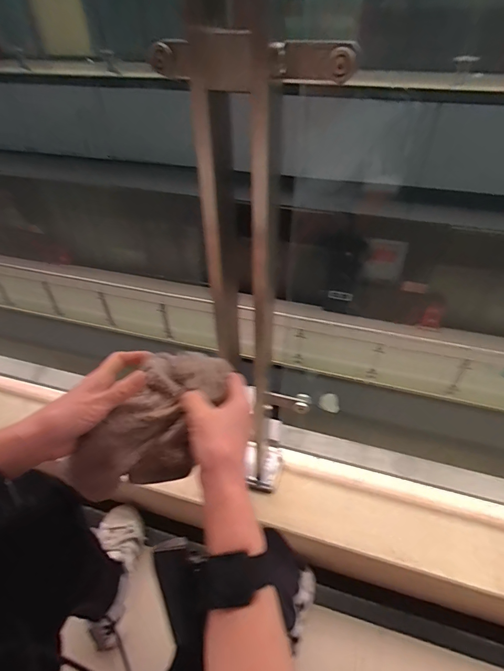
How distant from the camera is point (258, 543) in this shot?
12.16 inches

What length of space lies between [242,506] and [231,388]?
0.388ft

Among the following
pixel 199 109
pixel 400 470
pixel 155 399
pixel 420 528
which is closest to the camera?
pixel 199 109

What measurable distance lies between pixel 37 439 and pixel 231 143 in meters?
0.350

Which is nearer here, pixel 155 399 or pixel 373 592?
pixel 155 399

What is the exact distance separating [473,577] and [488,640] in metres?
0.187

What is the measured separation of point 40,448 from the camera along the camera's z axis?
35.4cm

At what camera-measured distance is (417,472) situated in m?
0.782

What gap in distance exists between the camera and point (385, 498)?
753mm

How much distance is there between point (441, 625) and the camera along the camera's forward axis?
736 millimetres

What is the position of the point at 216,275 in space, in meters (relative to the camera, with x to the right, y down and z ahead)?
(-0.043, -0.072, 0.460)

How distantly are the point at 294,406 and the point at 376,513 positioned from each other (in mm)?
289

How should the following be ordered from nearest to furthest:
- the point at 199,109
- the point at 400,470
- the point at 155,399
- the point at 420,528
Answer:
1. the point at 199,109
2. the point at 155,399
3. the point at 420,528
4. the point at 400,470

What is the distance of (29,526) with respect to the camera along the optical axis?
0.414 meters

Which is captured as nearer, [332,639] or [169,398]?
[169,398]

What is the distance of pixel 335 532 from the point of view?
0.716 metres

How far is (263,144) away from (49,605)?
51.9 centimetres

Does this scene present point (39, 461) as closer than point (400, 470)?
Yes

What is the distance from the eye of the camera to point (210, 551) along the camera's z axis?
305 mm

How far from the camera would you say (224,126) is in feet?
1.253

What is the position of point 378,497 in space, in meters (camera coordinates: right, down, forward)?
(0.249, 0.321, 0.756)

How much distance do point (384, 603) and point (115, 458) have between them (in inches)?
26.46

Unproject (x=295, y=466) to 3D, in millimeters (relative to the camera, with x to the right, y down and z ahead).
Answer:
(90, 268, 785)
